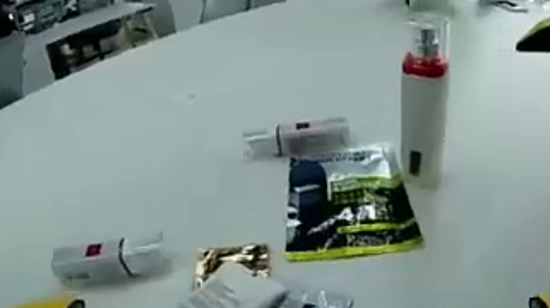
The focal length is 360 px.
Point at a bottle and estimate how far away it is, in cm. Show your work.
Location: (424, 115)
Endpoints: (401, 101), (446, 101)
Apparent size = 446 - 401 = 45 px
Actual size: about 4.0 cm
Distance from the camera = focal length * actual size / apparent size = 360 * 4.0 / 45 = 32.0 cm
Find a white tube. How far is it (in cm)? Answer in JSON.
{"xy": [228, 307], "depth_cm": 23.6}
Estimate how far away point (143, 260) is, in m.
0.28
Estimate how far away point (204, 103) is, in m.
0.58
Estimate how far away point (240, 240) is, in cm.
31.6
